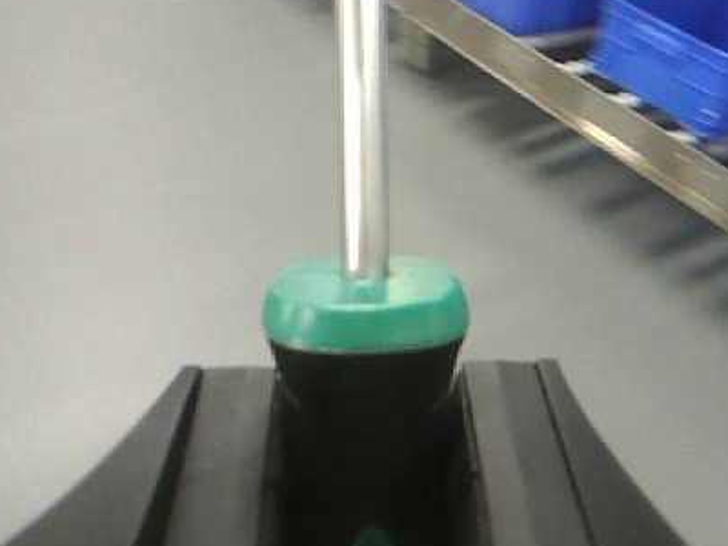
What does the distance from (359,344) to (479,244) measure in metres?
1.799

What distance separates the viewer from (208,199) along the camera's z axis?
1.956 metres

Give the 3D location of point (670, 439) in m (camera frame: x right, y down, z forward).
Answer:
(0.511, 0.276, 1.531)

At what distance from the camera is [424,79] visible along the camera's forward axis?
2389 mm

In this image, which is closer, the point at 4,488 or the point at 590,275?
the point at 4,488

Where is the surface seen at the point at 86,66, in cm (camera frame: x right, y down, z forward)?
(-74.1, -55.2, 237.2)

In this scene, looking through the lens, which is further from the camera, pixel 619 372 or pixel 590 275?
pixel 590 275

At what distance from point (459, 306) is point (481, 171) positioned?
199.9 cm

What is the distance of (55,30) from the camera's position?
2.512 metres

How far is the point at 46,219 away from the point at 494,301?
942mm

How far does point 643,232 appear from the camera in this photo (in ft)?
6.347

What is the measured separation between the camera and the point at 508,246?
188.2 cm

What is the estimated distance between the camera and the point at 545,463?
98 millimetres

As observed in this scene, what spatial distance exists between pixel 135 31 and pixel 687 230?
1.590 m

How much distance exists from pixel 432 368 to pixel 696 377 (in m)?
1.646

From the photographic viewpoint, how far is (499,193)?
79.47 inches

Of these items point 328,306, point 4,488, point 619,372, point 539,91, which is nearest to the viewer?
point 328,306

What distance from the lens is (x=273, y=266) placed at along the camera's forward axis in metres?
1.803

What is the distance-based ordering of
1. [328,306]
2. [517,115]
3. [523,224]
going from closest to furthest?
1. [328,306]
2. [523,224]
3. [517,115]

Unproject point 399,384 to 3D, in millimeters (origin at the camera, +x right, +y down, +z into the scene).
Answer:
(4, 13, 106)

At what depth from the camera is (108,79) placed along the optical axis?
7.631 feet

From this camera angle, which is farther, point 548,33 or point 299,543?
point 548,33

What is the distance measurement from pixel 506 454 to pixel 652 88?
166.8 cm
